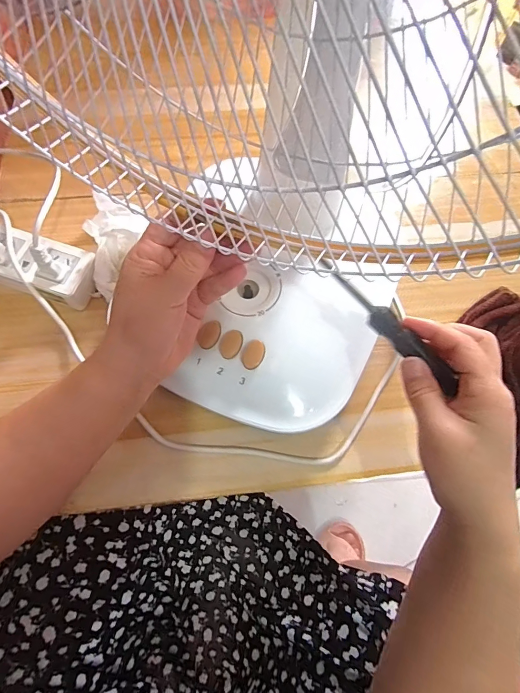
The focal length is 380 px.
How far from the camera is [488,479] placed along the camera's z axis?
226 millimetres

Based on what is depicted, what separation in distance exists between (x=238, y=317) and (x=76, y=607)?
0.926 feet

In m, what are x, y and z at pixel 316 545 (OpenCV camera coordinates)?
(0.059, 0.205, 0.388)

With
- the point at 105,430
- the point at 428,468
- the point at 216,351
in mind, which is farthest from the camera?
the point at 216,351

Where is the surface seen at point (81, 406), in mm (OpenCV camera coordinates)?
(-122, 41, 257)

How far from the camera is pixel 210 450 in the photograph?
0.343m

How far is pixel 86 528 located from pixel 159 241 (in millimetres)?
260

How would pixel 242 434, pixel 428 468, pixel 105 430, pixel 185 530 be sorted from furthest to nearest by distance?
pixel 185 530 → pixel 242 434 → pixel 105 430 → pixel 428 468

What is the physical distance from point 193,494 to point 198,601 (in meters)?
0.183

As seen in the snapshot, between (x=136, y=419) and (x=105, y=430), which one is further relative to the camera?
(x=136, y=419)

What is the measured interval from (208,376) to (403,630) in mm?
235

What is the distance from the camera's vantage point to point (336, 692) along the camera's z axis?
0.298 m

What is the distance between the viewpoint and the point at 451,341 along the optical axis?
248mm

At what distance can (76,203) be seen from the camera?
450mm

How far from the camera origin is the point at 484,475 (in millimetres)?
225

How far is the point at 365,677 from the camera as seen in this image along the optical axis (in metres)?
0.292

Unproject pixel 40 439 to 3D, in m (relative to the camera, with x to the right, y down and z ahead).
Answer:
(-0.148, 0.063, 0.254)

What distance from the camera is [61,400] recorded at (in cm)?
25.6

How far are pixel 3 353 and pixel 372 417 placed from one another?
36.8 cm

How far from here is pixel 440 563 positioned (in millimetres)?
250

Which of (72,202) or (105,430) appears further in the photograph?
(72,202)

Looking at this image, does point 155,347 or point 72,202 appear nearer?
point 155,347

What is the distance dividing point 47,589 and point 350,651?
0.257 m
